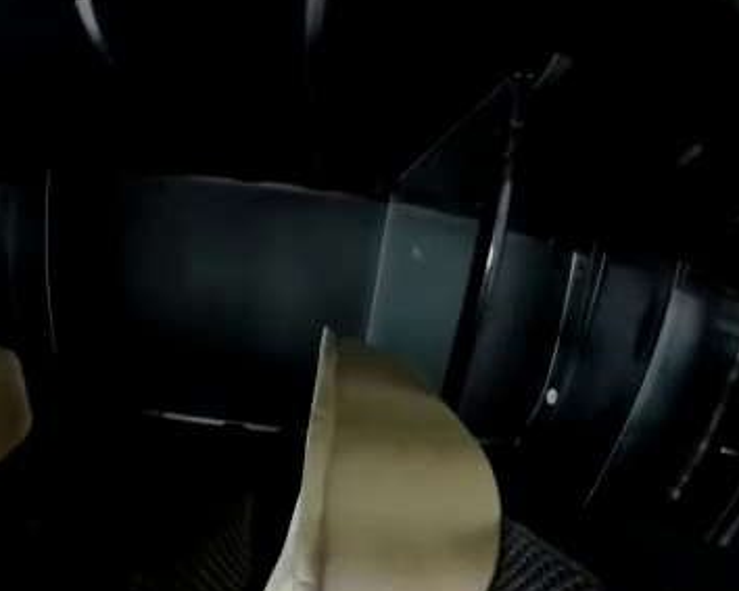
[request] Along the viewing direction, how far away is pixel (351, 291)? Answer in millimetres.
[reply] I'd say 344 millimetres.
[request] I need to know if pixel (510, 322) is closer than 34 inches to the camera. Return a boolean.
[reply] true
